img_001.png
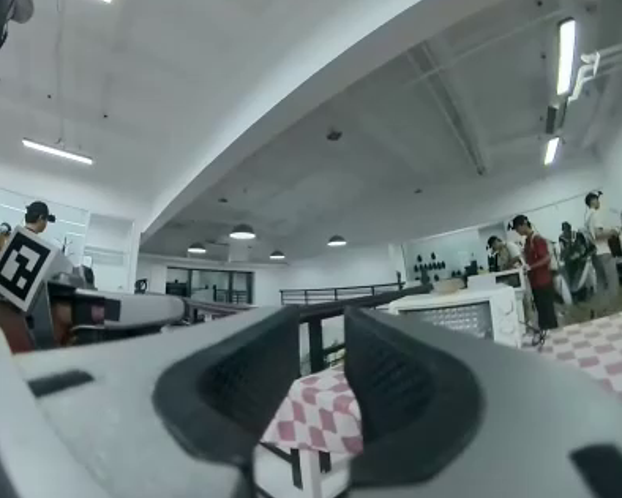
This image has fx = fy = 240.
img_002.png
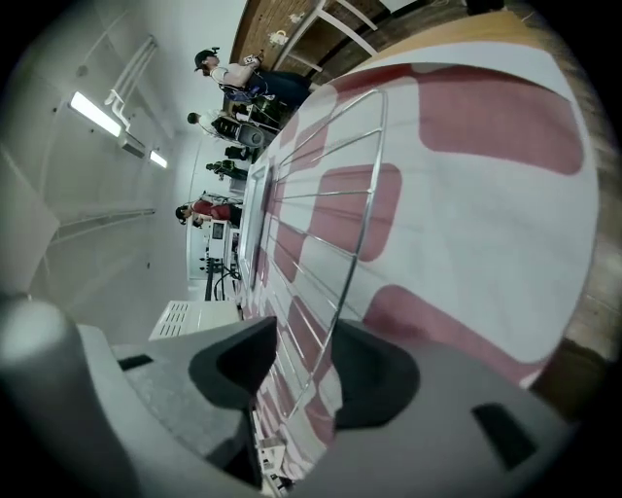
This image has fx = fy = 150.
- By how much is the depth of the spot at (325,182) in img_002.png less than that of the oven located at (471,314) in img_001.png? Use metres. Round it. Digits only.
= 0.8
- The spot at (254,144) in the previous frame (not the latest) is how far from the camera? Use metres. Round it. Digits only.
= 1.7
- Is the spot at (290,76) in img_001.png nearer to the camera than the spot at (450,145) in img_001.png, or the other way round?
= spot at (290,76) in img_001.png
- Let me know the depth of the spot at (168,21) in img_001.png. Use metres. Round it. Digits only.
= 1.5
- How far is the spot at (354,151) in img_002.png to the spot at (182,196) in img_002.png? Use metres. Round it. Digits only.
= 6.2
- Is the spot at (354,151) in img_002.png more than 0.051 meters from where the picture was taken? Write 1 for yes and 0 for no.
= 1
